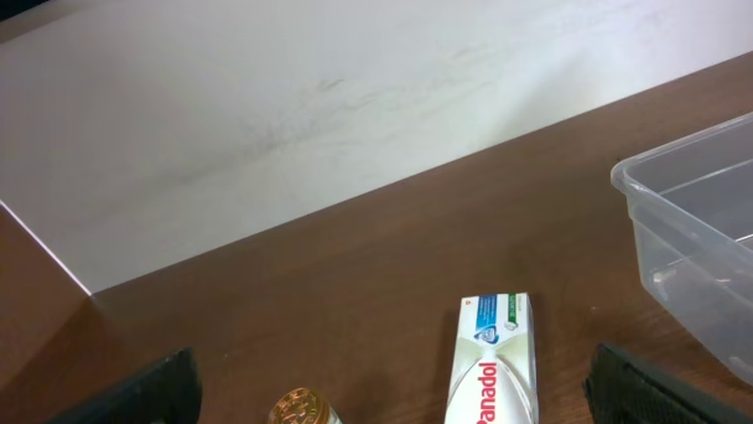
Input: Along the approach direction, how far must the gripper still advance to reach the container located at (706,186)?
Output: 19.3 cm
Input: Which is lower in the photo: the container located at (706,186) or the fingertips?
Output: the fingertips
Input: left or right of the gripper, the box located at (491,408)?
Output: right
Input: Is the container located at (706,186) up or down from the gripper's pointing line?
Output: down
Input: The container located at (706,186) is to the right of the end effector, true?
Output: yes
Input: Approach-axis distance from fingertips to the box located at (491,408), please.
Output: 9.2 cm
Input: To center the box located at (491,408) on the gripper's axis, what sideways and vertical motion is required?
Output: right 5.6 cm; down 12.7 cm
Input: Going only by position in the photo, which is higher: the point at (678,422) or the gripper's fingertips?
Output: the gripper's fingertips
